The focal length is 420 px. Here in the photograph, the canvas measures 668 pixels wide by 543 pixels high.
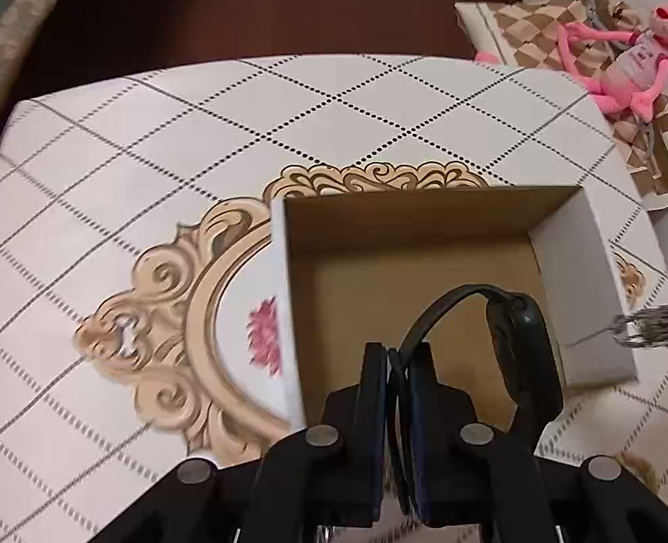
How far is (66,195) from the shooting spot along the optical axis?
0.845ft

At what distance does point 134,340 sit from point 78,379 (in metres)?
0.049

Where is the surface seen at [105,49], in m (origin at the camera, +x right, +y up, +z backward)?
(-0.636, 0.568, -0.865)

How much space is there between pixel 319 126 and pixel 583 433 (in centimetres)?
29.2

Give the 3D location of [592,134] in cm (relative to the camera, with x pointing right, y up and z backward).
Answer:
(24.2, 12.8, -31.9)

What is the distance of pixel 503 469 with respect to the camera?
6.7cm

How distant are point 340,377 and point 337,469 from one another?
6.31 inches

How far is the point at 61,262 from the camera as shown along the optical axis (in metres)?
0.242

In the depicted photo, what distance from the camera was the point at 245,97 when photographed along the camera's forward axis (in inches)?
11.58

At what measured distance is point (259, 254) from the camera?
0.843 ft

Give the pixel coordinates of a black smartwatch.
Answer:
[514,354]

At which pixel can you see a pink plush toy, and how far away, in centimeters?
(632, 58), 54.3 centimeters

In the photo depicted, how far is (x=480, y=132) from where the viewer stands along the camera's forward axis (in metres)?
0.303

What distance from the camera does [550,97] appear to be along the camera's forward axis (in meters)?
0.327

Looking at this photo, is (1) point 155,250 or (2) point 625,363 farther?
(1) point 155,250

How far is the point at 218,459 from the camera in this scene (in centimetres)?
21.6

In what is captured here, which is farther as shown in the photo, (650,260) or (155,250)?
(650,260)

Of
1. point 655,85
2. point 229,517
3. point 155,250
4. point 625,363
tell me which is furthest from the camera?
point 655,85

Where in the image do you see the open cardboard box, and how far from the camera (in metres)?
(444, 220), 0.235 metres

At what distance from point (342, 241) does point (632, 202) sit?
27.1 centimetres
